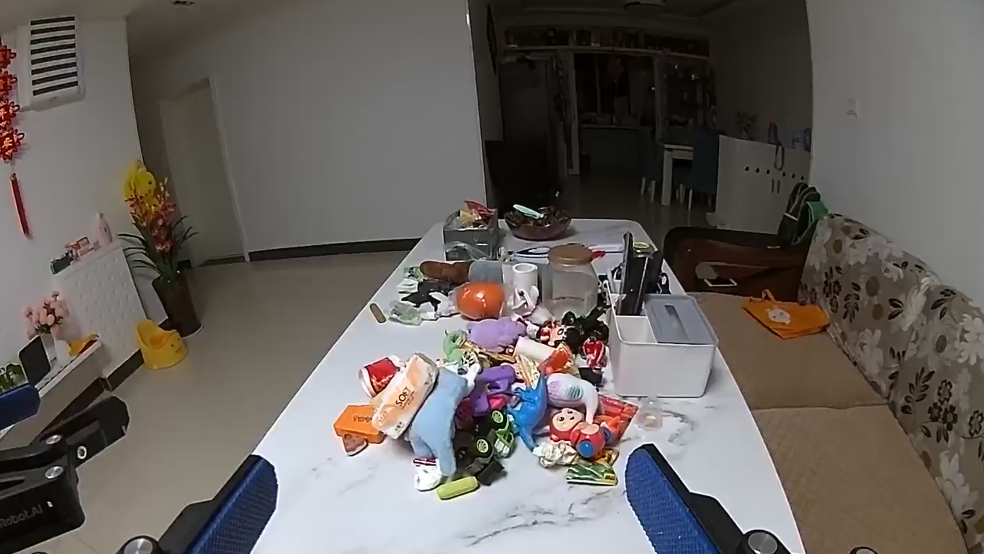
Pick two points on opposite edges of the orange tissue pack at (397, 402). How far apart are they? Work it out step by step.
Actual span ≈ 11.6 cm
Endpoints: (380, 430), (426, 356)
Span in pixels = √((426 - 380)² + (430 - 356)²) = 87 px
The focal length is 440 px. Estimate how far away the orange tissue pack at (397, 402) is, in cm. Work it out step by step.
Distance = focal length × actual span / span in pixels = 440 × 11.6 / 87 = 58.7 cm
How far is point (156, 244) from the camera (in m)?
2.318
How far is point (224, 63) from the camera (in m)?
2.965
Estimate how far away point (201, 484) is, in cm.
148.8
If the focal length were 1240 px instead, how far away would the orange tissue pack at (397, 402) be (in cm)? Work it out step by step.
Distance = focal length × actual span / span in pixels = 1240 × 11.6 / 87 = 165.3 cm
